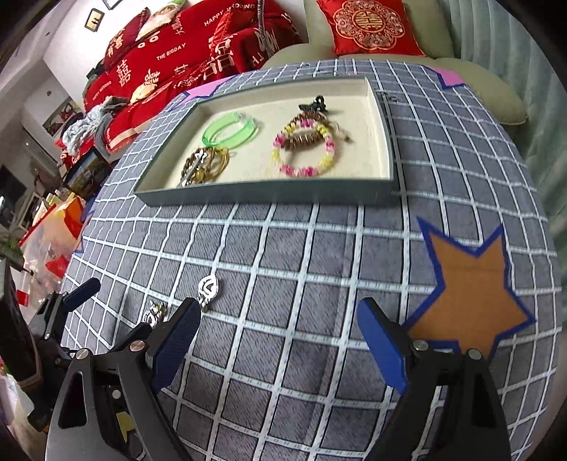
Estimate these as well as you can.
whats closer to the camera the shallow grey tray @ [269, 192] or the spot at [134, 150] The shallow grey tray @ [269, 192]
Distance, the shallow grey tray @ [269, 192] to the dark hair clip @ [313, 104]? 14.6 cm
Let me check the distance from the spot at [343, 326] to the spot at [394, 227]. 8.6 cm
